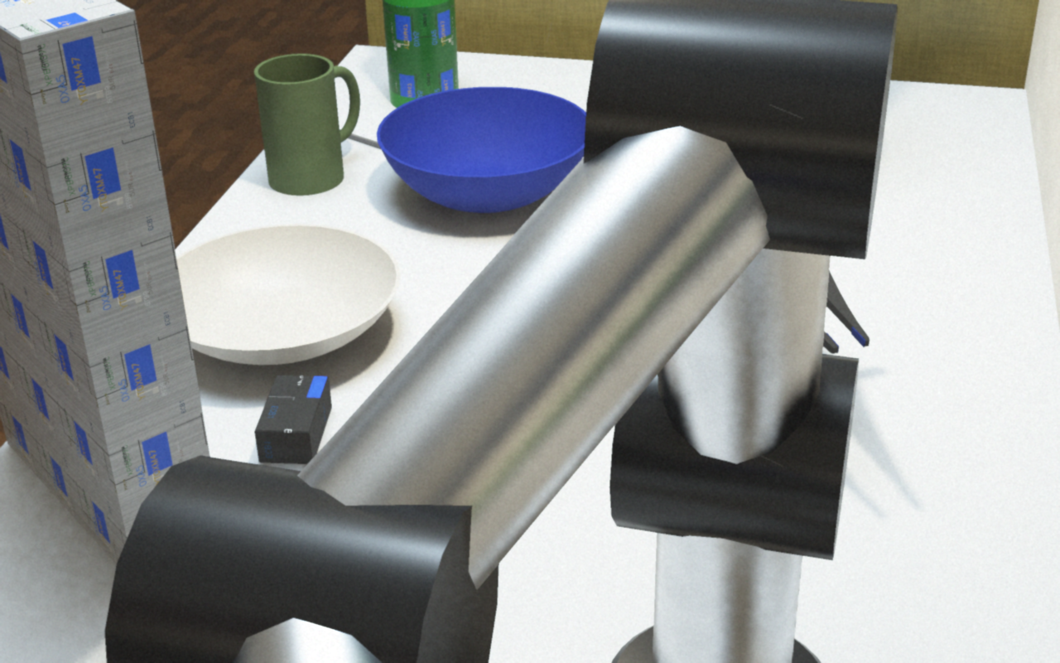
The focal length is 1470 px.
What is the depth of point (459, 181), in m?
1.160
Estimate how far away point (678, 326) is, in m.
0.475
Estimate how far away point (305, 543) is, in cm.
42.3
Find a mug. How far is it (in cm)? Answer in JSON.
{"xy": [304, 122], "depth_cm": 122.6}
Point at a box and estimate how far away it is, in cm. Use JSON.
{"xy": [293, 419], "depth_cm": 93.6}
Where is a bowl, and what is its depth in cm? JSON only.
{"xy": [284, 292], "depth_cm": 111.4}
